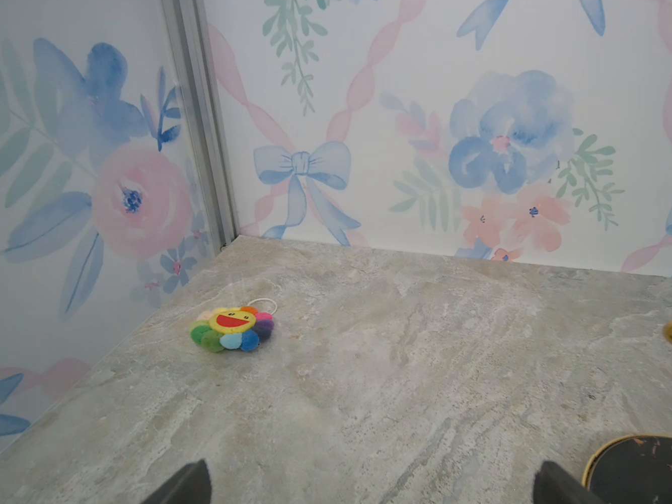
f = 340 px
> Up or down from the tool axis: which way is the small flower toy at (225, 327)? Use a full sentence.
For pointing at the small flower toy at (225, 327), the required vertical shift in the gripper frame is down.
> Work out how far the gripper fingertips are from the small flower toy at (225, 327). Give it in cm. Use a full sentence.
The small flower toy at (225, 327) sits 24.2 centimeters from the gripper's fingertips.
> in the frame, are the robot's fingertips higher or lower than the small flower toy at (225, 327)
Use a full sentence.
In the frame, the robot's fingertips appear lower than the small flower toy at (225, 327).
